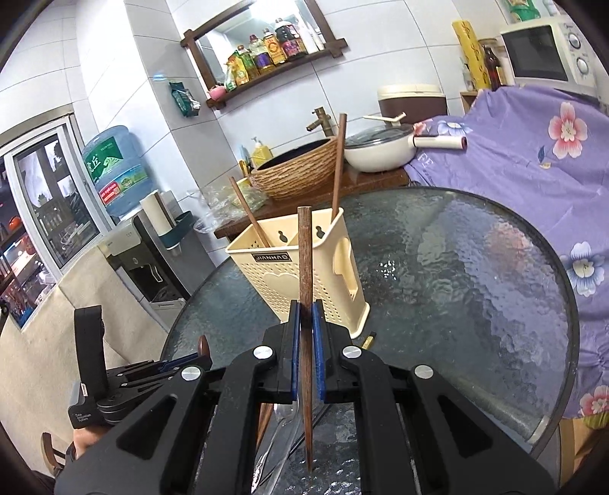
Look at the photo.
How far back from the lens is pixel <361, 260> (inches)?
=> 16.8
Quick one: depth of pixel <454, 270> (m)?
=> 0.304
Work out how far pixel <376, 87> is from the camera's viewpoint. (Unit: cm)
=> 90.6
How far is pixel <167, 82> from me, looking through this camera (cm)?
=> 75.4
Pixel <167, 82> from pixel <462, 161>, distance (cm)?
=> 124.1
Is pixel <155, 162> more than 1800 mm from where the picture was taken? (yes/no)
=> No
